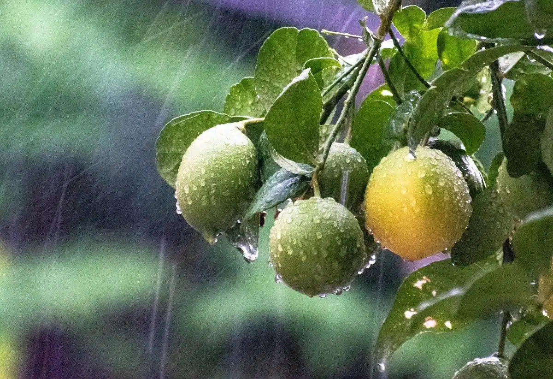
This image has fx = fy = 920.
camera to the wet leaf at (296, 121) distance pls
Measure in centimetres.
roughly 49.6 centimetres
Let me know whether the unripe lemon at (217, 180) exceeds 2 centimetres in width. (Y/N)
Y
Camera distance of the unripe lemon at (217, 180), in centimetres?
roughly 52.6 centimetres
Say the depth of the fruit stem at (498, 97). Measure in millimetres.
roughly 541 millimetres
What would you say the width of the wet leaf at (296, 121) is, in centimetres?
roughly 2.9 centimetres
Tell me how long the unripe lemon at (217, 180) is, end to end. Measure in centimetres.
roughly 6.7 centimetres
